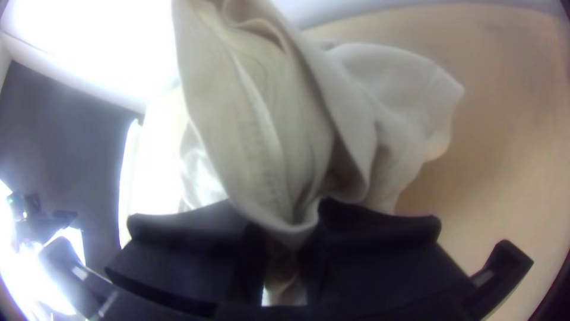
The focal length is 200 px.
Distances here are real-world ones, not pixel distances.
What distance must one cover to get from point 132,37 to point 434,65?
685 mm

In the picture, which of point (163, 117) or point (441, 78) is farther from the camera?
point (163, 117)

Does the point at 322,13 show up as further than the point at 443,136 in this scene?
Yes

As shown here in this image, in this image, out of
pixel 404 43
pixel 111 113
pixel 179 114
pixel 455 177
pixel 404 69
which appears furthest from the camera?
pixel 111 113

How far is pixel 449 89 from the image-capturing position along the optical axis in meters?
0.12

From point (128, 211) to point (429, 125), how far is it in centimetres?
84.4

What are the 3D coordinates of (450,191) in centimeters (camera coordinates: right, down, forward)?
(12.9, 4.3, 11.6)

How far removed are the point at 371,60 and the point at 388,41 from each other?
5.2cm

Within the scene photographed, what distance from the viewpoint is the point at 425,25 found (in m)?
0.16

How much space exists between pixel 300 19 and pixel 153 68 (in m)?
0.55

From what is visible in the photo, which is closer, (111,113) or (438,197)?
(438,197)

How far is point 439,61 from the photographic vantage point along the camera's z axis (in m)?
0.14

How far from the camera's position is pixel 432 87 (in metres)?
0.13

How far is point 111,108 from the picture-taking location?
1.16 meters

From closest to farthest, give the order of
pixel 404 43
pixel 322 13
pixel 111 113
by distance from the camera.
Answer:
pixel 404 43 < pixel 322 13 < pixel 111 113

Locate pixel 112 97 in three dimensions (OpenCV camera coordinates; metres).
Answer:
(-1.215, -0.271, 1.026)

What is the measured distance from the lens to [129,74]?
2.102 ft

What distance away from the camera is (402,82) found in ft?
0.46

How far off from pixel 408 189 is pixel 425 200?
2.4 cm

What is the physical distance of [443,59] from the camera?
5.52 inches

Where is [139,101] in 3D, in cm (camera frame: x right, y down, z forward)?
(-88.0, -20.8, 98.9)

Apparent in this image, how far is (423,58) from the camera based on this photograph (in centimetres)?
14.4

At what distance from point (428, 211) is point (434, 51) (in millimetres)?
148
